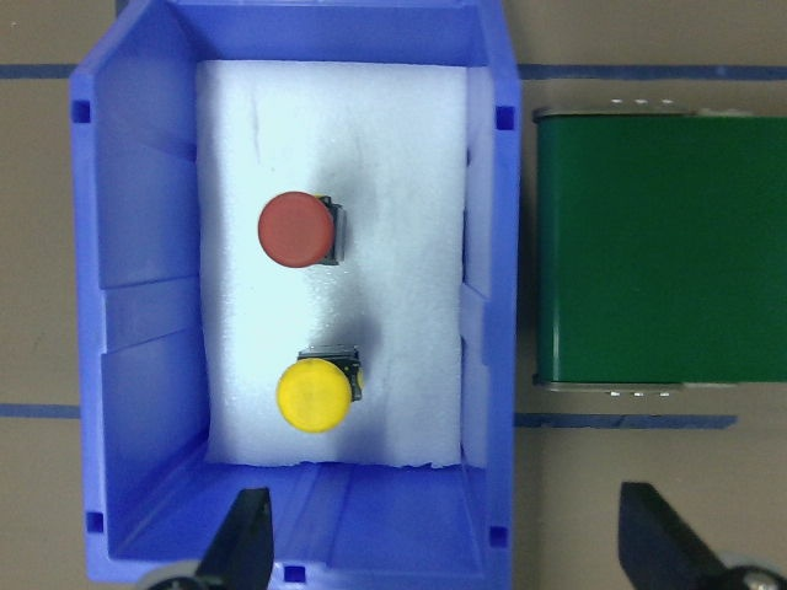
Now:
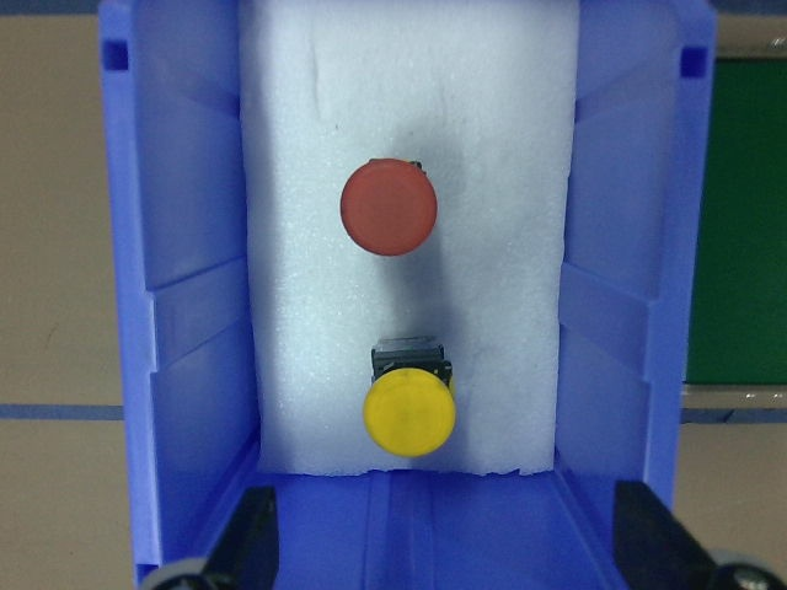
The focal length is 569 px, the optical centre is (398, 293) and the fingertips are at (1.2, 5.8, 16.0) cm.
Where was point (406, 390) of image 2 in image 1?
[310, 375]
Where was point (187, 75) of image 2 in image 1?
[147, 127]
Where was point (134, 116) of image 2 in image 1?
[94, 157]
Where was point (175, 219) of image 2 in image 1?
[131, 238]
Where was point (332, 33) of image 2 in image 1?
[269, 94]
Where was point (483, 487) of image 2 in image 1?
[400, 478]
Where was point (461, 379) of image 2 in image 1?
[378, 382]
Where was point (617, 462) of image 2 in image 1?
[483, 452]
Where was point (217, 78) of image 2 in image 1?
[176, 130]
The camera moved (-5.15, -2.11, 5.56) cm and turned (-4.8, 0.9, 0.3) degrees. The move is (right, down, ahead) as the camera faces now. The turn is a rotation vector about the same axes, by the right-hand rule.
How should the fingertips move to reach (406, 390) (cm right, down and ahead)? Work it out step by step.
Match in image 1: (310, 375)
Lens distortion: small
Corrected for the turn = (310, 375) rotated by (4.8, -0.9, -0.3) degrees = (302, 327)
Shift in x = 302 - 406 = -104 px
Pixels from centre = 302 - 398 = -96 px
Depth = (focal length * move right - pixels from centre * move ahead) / shift = (569 * (-5.15) - (-96) * 5.56) / (-104) = (-2930.35 - (-533.76)) / (-104) = -2396.59 / (-104) = 23.0 cm
Right of the camera = (x - centre x) * depth / focal length = (406 - 398) * 23.0 / 569 = 0.3 cm
Down from the camera = (y - centre y) * depth / focal length = (390 - 293) * 23.0 / 569 = 3.9 cm
From the fingertips = (right, down, depth) - fingertips = (0.3, 3.9, 23.0) - (1.2, 5.8, 16.0) = (-0.9, -1.9, 7.0) cm
Between the fingers? no
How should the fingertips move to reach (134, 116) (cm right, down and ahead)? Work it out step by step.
Match in image 1: (94, 157)
Lens distortion: small
Corrected for the turn = (94, 157) rotated by (4.8, -0.9, -0.3) degrees = (74, 106)
Shift in x = 74 - 134 = -60 px
Pixels from centre = 74 - 398 = -324 px
Depth = (focal length * move right - pixels from centre * move ahead) / shift = (569 * (-5.15) - (-324) * 5.56) / (-60) = (-2930.35 - (-1801.44)) / (-60) = -1128.91 / (-60) = 18.8 cm
Right of the camera = (x - centre x) * depth / focal length = (134 - 398) * 18.8 / 569 = -8.7 cm
Down from the camera = (y - centre y) * depth / focal length = (116 - 293) * 18.8 / 569 = -5.8 cm
From the fingertips = (right, down, depth) - fingertips = (-8.7, -5.8, 18.8) - (1.2, 5.8, 16.0) = (-9.9, -11.6, 2.8) cm
Between the fingers? no
